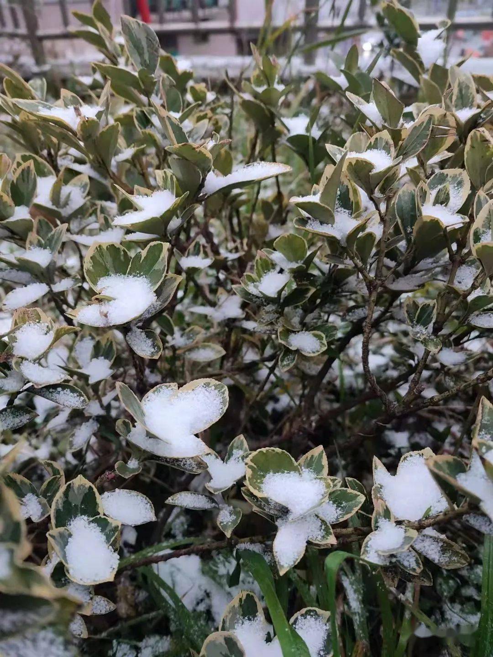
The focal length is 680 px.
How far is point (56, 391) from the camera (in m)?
0.385
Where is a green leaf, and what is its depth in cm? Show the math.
Position in the image: (140, 43)
Endpoints: (128, 16), (154, 72)
Apparent size = sqrt((154 - 128)^2 + (72 - 16)^2) = 62 px
Physical size ≈ 4.3 cm
Depth = focal length * physical size / apparent size = 680 * 4.3 / 62 = 47.2 cm
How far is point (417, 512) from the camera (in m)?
0.362
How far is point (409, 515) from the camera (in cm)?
36.1
